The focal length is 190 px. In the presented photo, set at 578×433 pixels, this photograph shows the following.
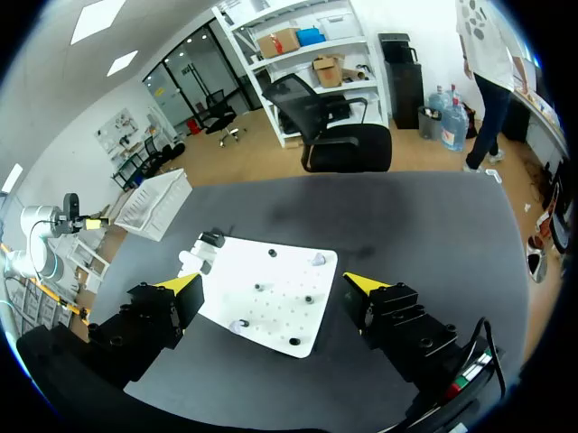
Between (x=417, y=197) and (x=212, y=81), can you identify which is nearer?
(x=417, y=197)

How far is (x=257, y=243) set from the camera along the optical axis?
33.5 cm

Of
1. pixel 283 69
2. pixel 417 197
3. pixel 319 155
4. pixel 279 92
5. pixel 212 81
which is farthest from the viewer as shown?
pixel 212 81

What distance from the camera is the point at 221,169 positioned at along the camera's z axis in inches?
91.98

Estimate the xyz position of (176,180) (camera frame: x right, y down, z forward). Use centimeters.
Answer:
(-31.5, -9.1, 52.9)

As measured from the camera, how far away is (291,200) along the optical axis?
1.261ft

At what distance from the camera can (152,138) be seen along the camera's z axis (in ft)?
8.652

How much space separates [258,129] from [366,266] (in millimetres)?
2904

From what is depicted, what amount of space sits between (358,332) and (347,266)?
9.7 cm

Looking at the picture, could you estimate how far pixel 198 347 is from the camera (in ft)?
0.783

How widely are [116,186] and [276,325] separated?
423.1 cm

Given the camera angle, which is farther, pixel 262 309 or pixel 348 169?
pixel 348 169

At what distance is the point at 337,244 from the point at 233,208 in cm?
25.7

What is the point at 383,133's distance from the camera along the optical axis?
0.979m

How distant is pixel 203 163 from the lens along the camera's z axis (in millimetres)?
2726

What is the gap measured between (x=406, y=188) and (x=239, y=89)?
3.837 m

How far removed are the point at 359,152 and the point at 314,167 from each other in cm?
26.7

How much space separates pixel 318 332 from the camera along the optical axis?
206 millimetres

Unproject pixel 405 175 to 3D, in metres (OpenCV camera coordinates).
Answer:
(0.247, -0.068, 0.311)

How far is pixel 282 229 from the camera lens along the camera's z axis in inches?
13.58

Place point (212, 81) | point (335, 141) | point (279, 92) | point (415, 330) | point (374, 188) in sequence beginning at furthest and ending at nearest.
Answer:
point (212, 81) → point (279, 92) → point (335, 141) → point (374, 188) → point (415, 330)

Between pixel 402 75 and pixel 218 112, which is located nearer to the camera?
pixel 402 75

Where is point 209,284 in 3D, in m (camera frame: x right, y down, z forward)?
(-0.125, 0.134, 0.311)
